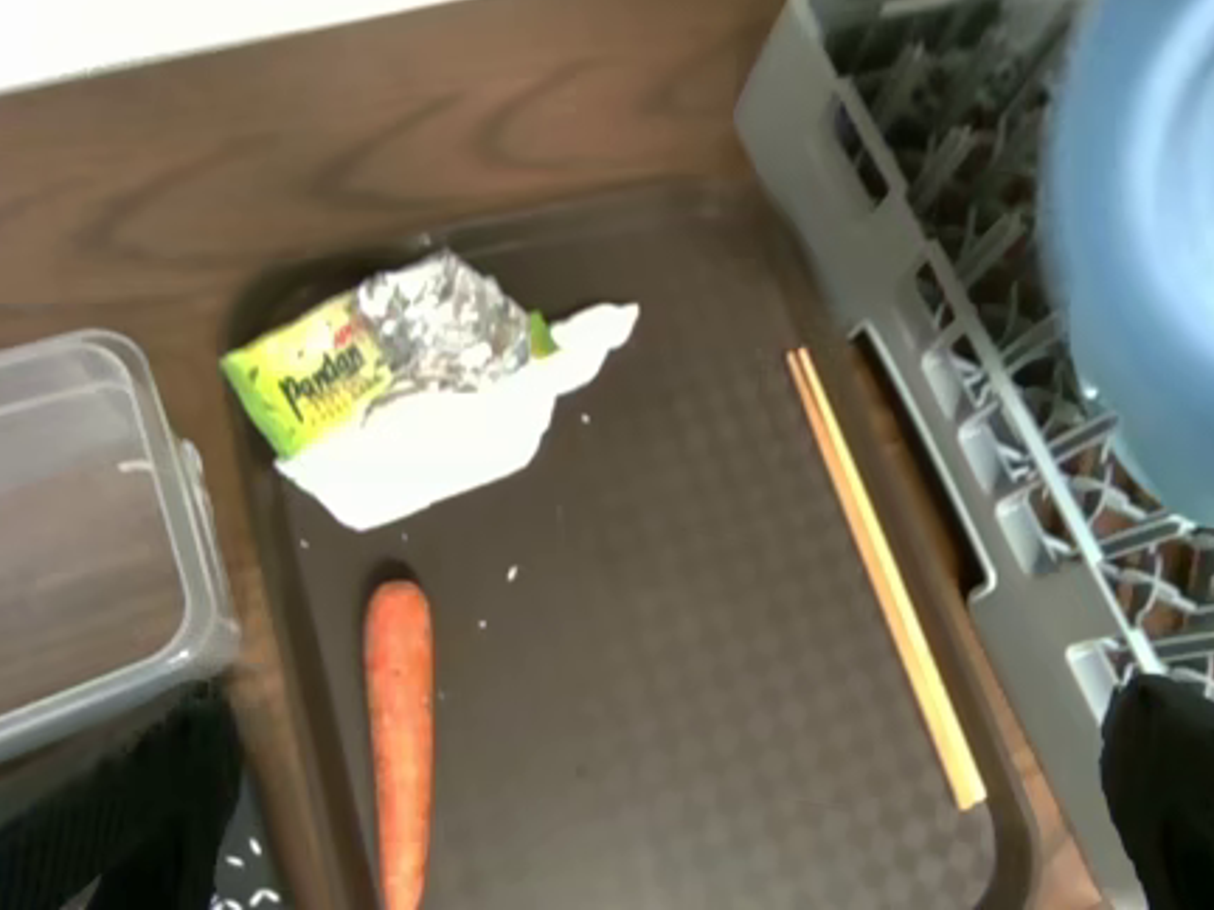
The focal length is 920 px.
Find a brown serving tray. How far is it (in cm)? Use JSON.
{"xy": [687, 765], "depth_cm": 41.2}
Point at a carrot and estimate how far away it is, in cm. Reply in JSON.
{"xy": [400, 638], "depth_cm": 38.4}
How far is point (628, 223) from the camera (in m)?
0.508
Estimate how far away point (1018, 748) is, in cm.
44.6
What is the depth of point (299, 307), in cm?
45.2
